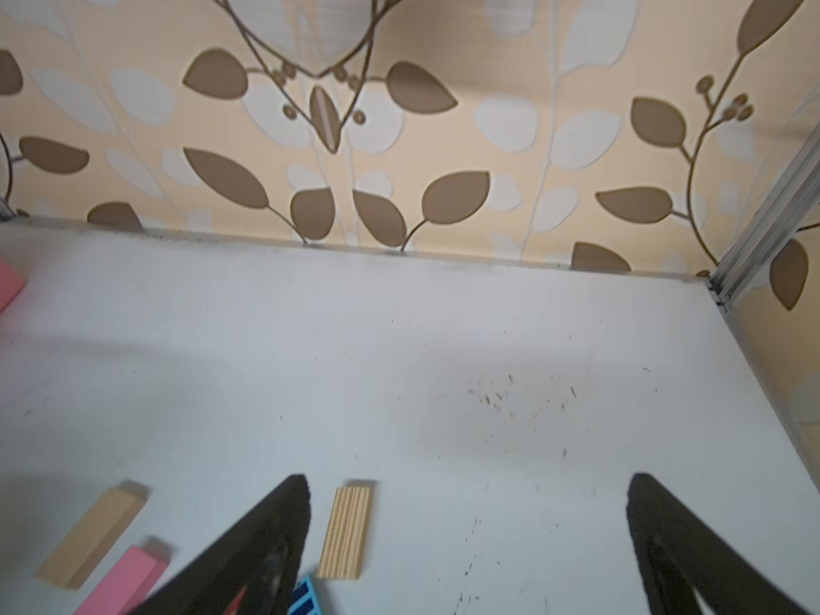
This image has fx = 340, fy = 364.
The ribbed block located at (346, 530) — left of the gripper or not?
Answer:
yep
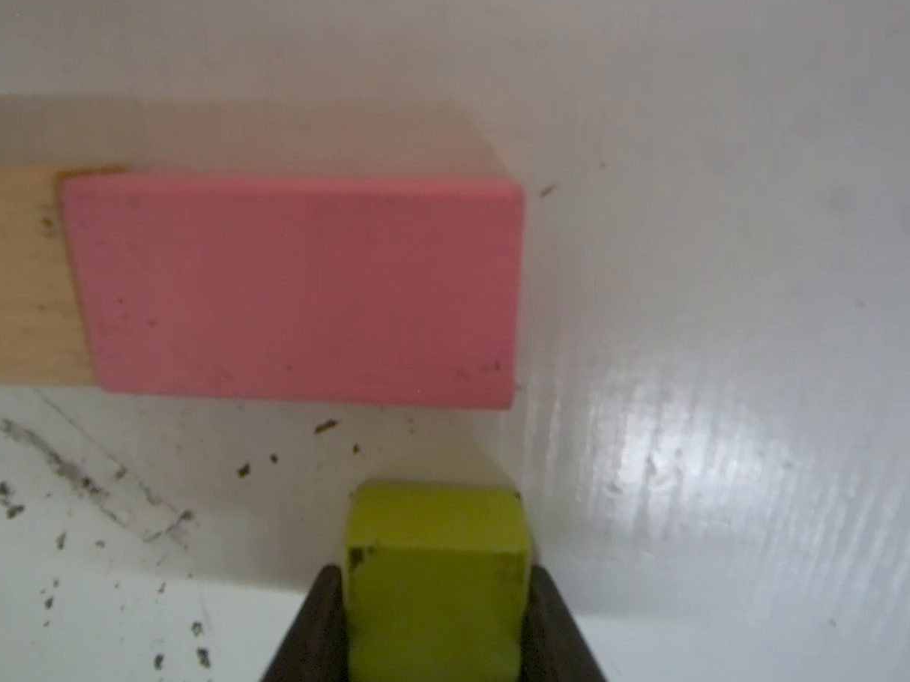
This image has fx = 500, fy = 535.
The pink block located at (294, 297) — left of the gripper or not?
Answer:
yep
